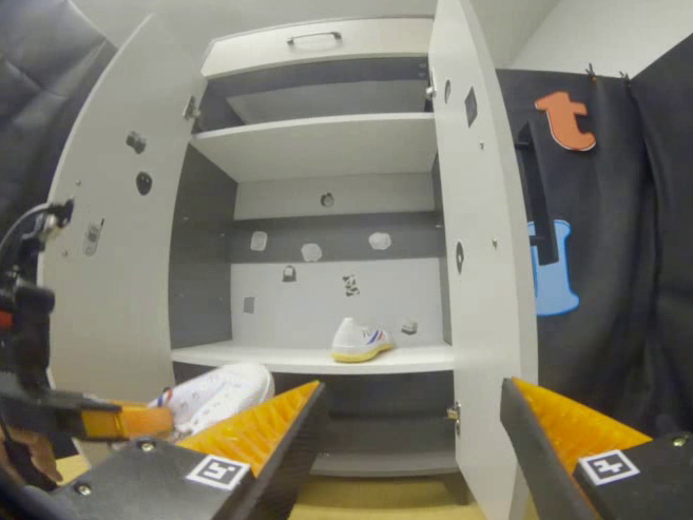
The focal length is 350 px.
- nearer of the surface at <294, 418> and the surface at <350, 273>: the surface at <294, 418>
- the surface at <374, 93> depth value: 67 centimetres
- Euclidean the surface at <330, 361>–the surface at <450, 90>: 47 centimetres
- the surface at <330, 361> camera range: 50 centimetres
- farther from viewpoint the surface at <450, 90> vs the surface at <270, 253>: the surface at <270, 253>
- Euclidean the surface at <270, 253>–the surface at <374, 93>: 48 centimetres
